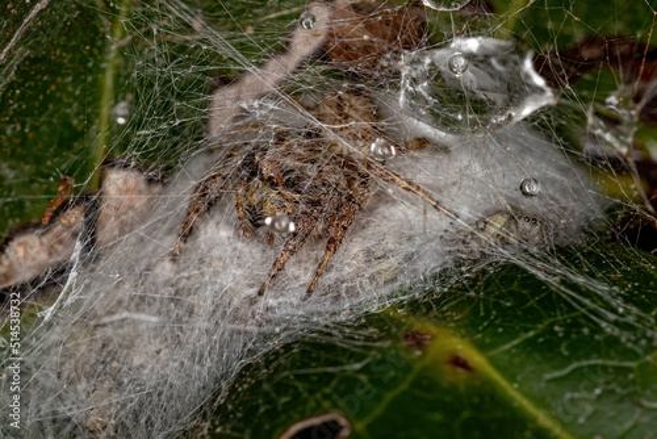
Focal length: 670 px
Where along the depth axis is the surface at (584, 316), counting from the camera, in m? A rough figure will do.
0.02

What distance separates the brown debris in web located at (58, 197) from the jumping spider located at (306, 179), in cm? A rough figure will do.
1

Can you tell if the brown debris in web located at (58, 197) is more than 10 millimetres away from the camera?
yes

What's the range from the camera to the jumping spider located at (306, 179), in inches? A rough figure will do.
1

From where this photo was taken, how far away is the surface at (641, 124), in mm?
22

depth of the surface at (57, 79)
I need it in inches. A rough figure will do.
1

